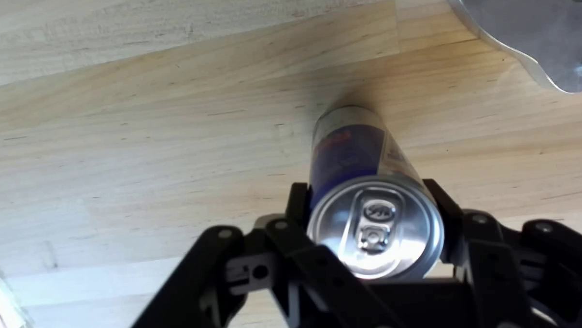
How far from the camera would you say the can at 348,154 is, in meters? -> It's roughly 0.159 m from the lens.
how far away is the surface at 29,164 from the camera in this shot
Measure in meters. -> 0.294 m.
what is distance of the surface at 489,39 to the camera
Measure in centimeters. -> Approximately 21.1 cm.
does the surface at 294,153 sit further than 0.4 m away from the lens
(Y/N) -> N
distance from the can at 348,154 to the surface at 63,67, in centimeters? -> Around 22.7 cm.
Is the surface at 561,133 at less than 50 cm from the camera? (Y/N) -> Y
